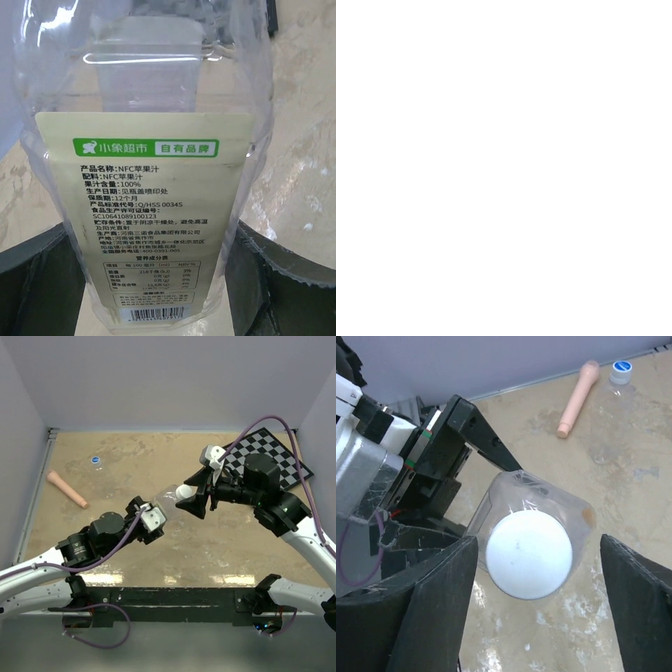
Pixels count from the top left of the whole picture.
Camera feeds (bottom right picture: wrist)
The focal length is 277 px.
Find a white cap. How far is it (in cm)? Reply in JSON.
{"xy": [528, 554], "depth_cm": 11.7}
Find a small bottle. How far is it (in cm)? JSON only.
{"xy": [619, 379], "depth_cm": 42.0}
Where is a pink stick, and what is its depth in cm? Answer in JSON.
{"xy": [577, 398], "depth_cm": 64.2}
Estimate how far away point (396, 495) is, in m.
0.19
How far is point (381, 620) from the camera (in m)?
0.06
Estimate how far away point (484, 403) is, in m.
0.70
